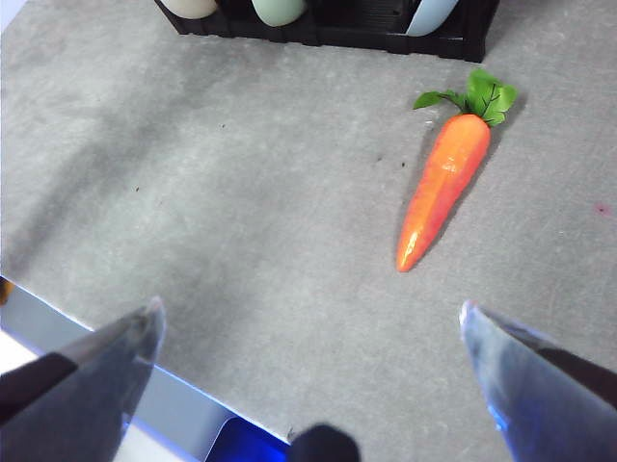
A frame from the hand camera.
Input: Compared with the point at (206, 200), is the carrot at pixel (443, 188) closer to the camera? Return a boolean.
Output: True
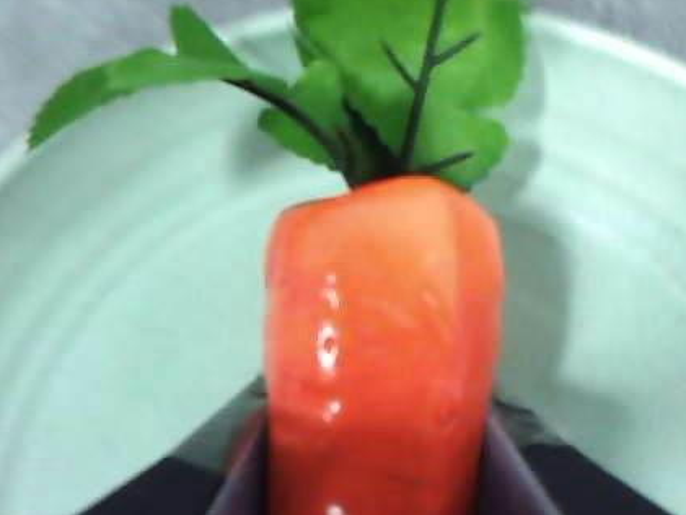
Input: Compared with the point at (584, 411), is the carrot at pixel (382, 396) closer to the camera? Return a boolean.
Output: True
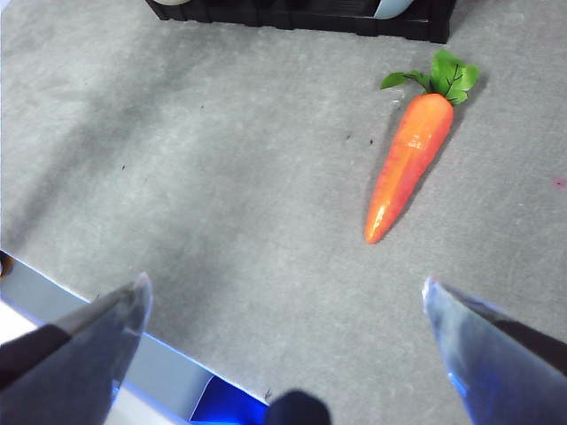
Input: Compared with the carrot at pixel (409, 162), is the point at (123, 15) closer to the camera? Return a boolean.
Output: False
